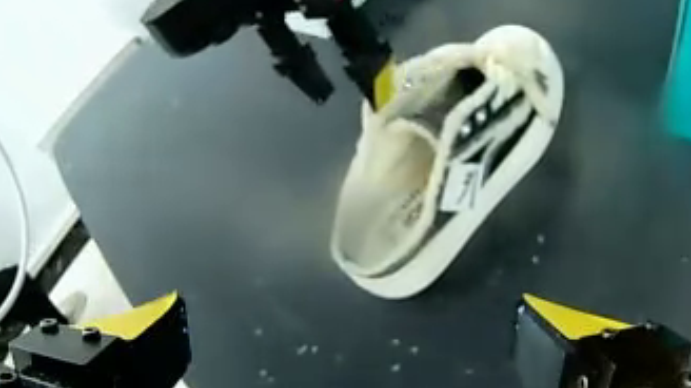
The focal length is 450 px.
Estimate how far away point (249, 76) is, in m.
0.552
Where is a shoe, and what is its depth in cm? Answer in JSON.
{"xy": [466, 123], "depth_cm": 27.8}
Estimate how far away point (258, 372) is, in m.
0.319
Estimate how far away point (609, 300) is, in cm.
25.8
